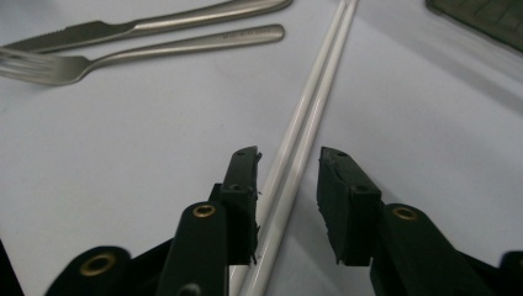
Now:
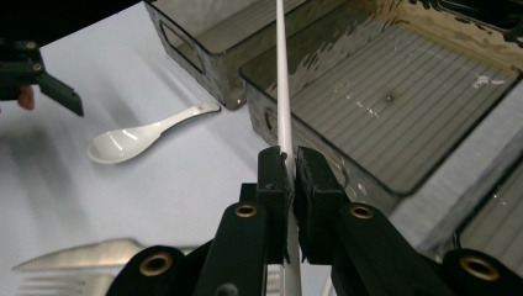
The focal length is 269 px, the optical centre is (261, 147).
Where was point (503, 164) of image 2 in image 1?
out of view
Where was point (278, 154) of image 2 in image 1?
on the gripper
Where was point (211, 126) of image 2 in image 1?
out of view
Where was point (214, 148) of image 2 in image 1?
out of view
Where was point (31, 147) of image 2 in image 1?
out of view
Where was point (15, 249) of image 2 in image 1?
out of view
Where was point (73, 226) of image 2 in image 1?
[33, 25]
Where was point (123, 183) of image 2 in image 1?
out of view
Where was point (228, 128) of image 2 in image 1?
out of view
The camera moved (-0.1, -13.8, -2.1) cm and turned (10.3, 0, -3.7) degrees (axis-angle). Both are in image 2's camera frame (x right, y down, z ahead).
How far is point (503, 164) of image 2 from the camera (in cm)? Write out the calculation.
Same point in image 1: out of view, so can't triangulate
Depth ≈ 22.7 cm
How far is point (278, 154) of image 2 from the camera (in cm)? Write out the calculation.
Same point in image 1: it moves with the camera, so can't triangulate
Depth ≈ 9.4 cm
